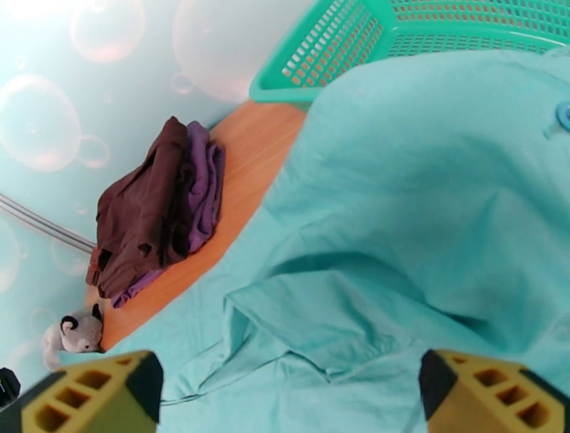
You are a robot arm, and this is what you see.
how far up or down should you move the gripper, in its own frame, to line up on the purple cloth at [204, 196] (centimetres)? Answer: 6.3 centimetres down
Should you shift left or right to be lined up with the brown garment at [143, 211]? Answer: left
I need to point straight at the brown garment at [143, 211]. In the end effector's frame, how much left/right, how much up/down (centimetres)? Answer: 18.4 centimetres to the left, 5.4 centimetres down
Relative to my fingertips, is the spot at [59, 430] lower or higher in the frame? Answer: lower
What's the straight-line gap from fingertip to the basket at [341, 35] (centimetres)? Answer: 33.6 centimetres
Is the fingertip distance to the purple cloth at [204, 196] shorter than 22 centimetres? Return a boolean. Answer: false
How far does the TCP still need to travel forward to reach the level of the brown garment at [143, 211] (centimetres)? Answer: 24.5 centimetres
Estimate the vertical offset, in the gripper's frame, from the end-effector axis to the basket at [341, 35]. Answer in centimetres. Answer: 14.5 centimetres up
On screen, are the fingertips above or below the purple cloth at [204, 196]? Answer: below
